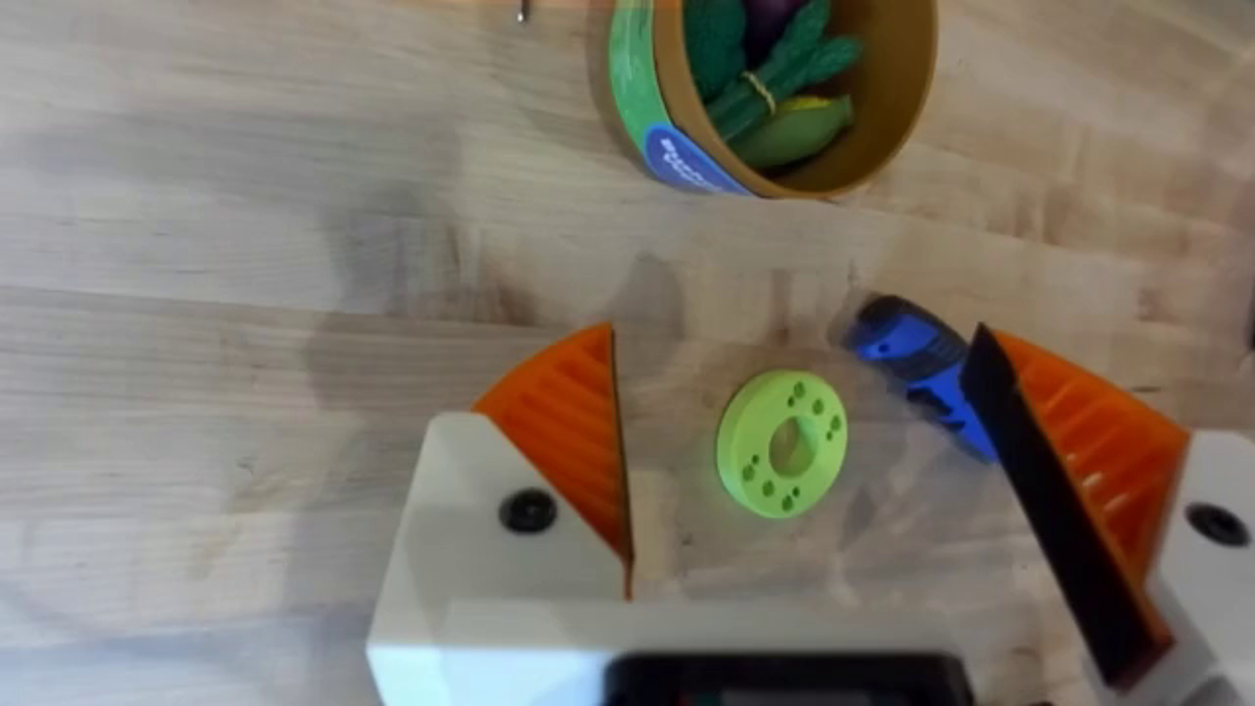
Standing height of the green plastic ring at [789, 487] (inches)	0.9
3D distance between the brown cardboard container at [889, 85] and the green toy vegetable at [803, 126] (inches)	1.9
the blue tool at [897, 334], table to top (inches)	1.7
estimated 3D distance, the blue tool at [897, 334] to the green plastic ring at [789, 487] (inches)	4.6
